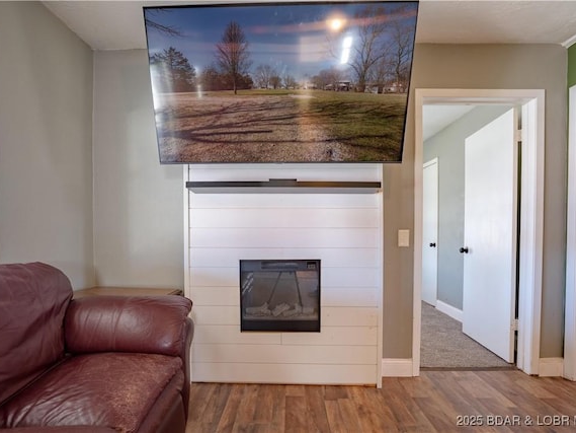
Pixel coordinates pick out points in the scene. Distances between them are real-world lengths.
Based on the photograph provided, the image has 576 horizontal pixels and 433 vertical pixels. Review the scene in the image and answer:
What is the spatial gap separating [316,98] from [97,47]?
181cm

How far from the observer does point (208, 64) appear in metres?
1.77

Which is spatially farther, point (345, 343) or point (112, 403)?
point (345, 343)

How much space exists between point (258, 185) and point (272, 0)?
111 cm

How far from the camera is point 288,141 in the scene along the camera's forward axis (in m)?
1.92

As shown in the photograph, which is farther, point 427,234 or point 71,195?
point 427,234

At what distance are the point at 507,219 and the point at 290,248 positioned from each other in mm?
1914

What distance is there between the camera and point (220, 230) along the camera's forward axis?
2.12 metres

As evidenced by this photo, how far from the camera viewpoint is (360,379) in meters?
2.09

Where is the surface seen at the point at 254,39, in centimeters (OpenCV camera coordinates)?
(-21, -107, 170)

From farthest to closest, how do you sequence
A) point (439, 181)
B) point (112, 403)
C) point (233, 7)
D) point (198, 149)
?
point (439, 181) > point (198, 149) > point (233, 7) > point (112, 403)

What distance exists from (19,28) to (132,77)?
72 cm

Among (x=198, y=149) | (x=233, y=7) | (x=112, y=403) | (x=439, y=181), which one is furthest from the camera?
(x=439, y=181)

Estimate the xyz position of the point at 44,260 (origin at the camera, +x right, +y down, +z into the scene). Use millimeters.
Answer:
(-1549, 275, 1737)

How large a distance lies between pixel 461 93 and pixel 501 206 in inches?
42.3

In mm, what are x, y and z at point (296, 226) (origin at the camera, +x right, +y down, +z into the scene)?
(55, 74, 2121)

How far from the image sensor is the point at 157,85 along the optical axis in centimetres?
184

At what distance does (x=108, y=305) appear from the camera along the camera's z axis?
1.44 metres

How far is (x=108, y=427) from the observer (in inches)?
35.4

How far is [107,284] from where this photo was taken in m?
2.23

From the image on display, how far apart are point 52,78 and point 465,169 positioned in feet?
12.7

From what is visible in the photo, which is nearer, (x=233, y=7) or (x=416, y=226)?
(x=233, y=7)

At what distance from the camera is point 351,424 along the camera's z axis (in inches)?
66.8
